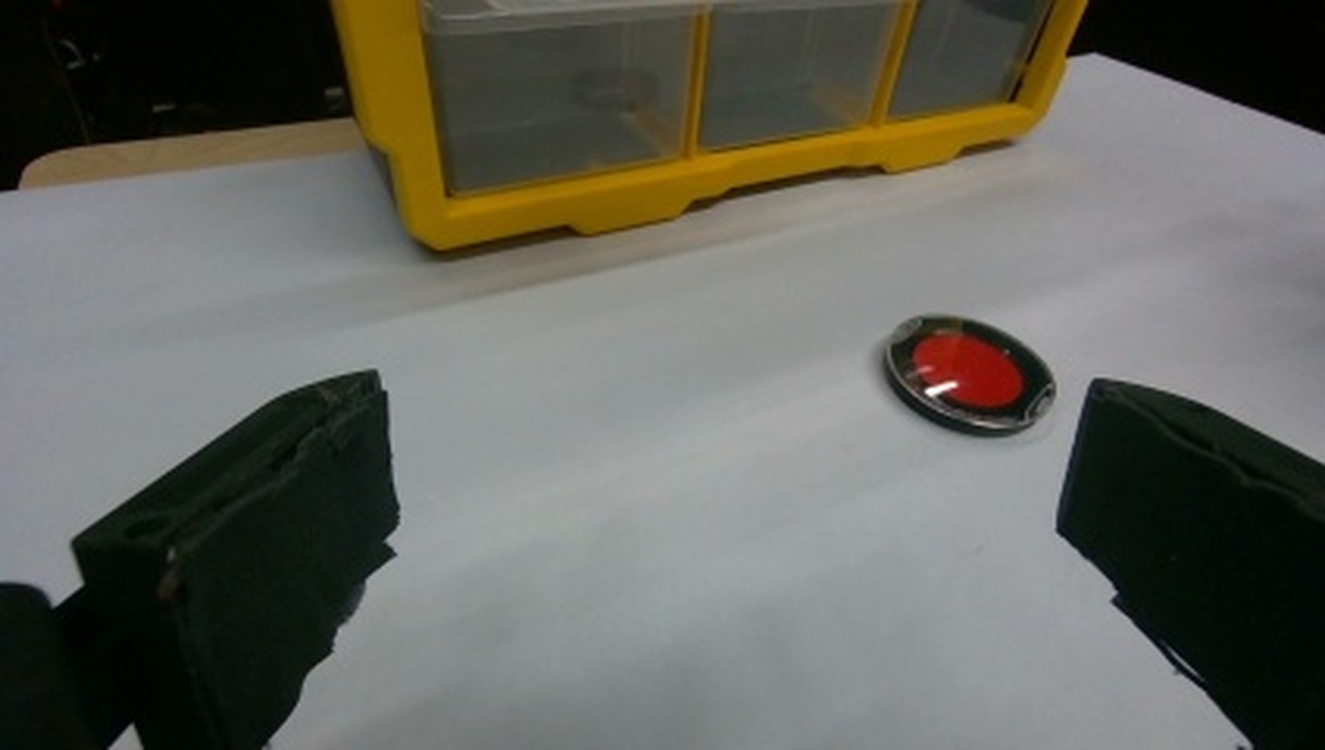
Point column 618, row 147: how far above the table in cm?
Its height is 3.6 cm.

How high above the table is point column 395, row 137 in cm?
It's 5.8 cm up.

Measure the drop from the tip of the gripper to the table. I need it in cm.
The tips are 9.3 cm up.

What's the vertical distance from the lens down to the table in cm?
The camera is at 16.9 cm.

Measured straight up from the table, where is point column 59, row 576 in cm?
Its height is 0.0 cm.

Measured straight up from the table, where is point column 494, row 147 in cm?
Its height is 4.5 cm.

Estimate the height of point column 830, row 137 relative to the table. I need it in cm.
Its height is 2.5 cm.

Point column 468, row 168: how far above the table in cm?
Its height is 3.8 cm.

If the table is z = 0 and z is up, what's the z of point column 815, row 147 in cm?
Its height is 2.3 cm.

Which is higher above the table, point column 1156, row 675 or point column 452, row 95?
Point column 452, row 95 is higher.

